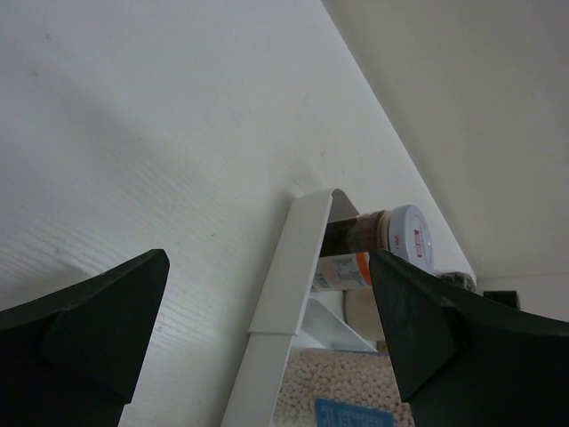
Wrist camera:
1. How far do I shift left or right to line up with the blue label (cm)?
It's 3.8 cm right.
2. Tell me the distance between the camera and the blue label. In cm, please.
Around 20.5 cm.
